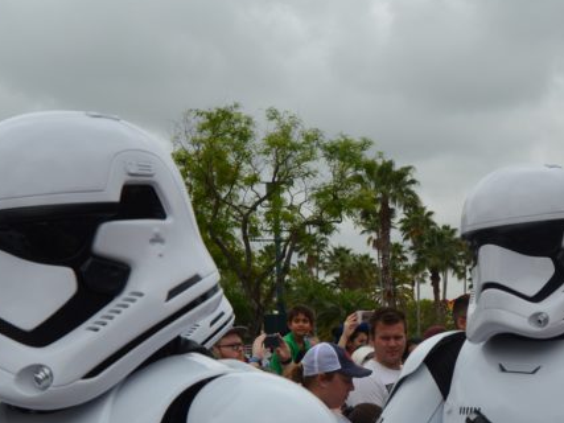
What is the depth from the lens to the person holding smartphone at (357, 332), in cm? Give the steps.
Edge pixels: (358, 310), (352, 354)
True size across the view ≈ 34.2 cm
Size in the image = √((358 − 352)² + (354 − 310)²) = 44 px
Focal length ≈ 1130 px
Depth = focal length × true size / size in the image = 1130 × 34.2 / 44 = 878.3 cm
